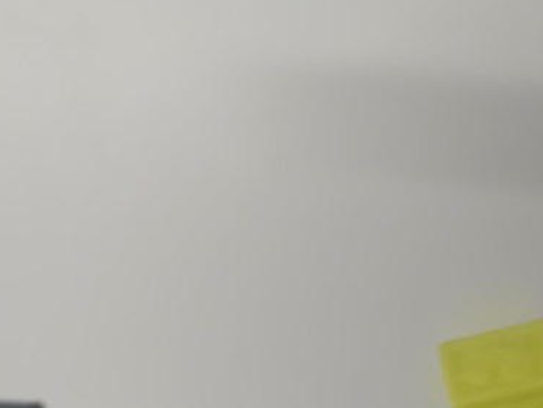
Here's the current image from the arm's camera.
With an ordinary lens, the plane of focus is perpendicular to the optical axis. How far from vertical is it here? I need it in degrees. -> 75 deg.
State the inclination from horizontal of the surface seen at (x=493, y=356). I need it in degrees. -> 88 deg.
